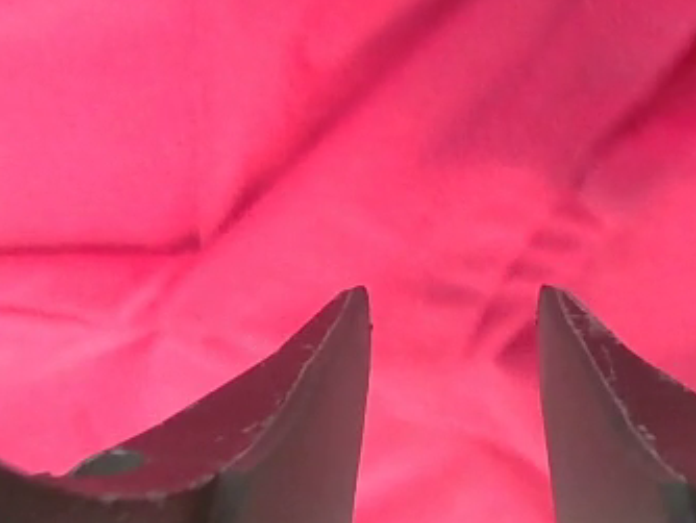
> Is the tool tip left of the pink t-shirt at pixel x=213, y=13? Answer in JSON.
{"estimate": false}
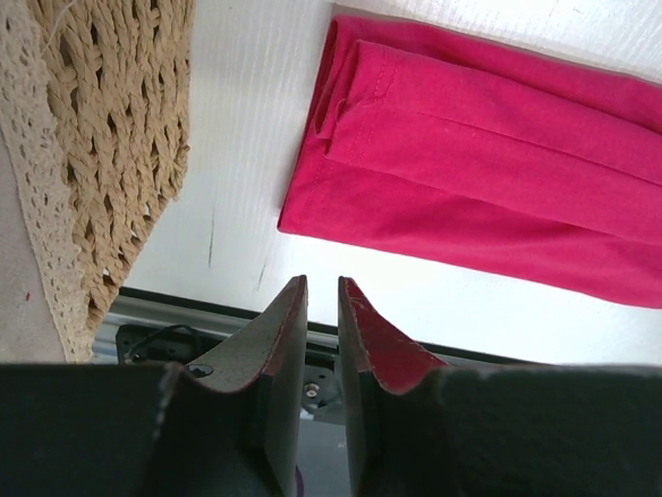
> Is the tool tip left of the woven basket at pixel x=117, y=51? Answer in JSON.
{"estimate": false}
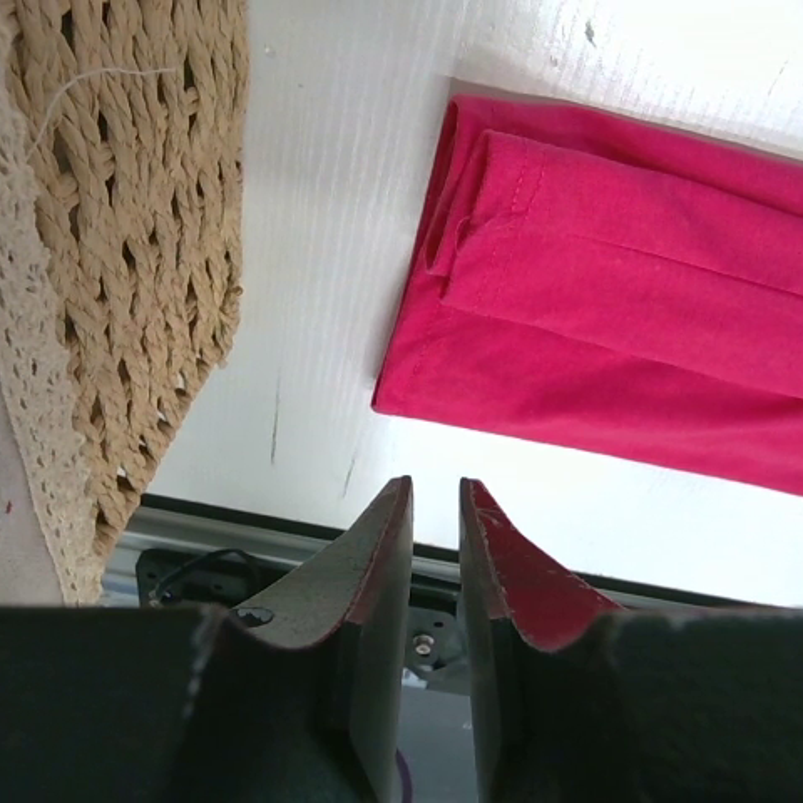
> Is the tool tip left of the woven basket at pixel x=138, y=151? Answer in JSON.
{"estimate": false}
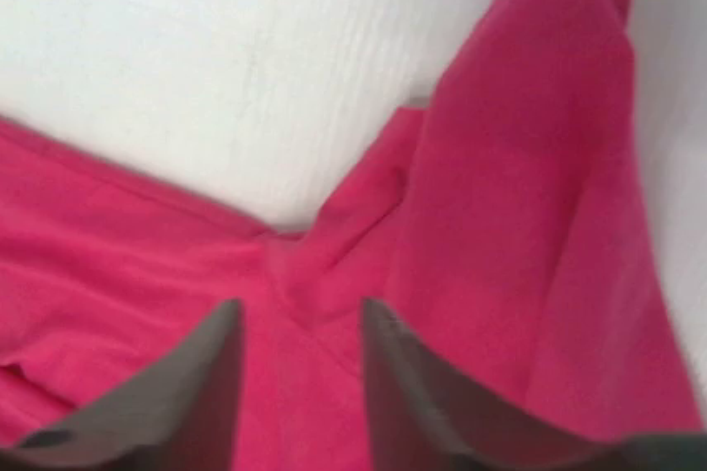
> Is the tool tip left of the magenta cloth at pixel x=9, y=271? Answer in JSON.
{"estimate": false}
